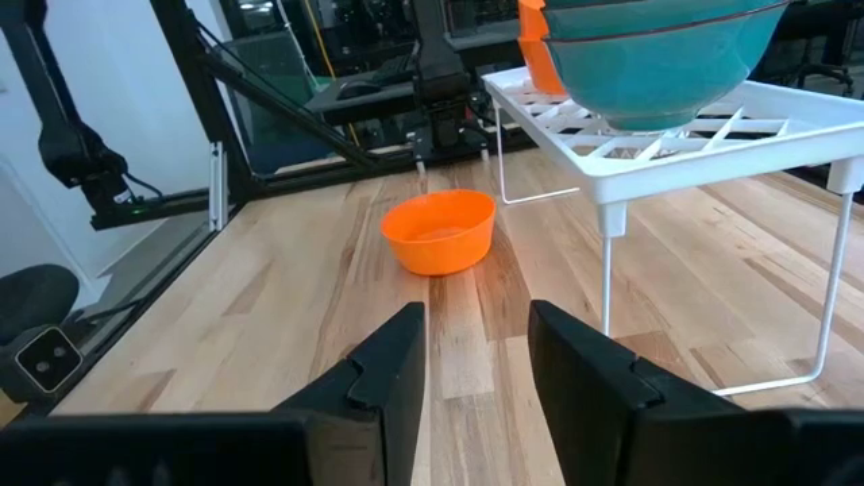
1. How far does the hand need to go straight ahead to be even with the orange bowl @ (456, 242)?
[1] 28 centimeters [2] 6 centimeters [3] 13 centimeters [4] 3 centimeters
1
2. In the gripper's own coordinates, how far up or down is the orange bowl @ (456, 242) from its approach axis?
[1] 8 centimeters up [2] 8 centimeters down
2
